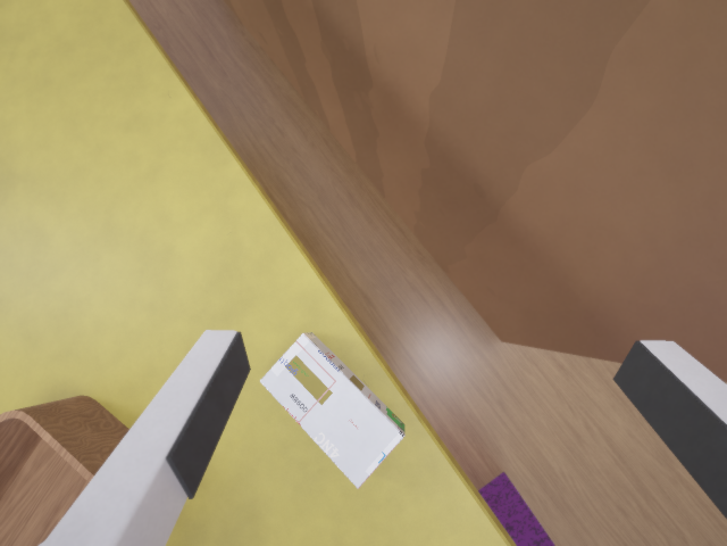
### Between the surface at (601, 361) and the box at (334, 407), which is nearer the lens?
The box at (334, 407) sits closer.

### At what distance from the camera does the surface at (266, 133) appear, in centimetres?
Its depth is about 112.7 cm.

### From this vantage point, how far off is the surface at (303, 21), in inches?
24.1 in, roughly.

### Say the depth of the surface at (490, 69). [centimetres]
28.1 cm from the camera.

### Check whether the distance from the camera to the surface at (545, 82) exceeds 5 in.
Yes

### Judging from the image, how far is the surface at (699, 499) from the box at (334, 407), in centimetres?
I'd say 116.6 cm.

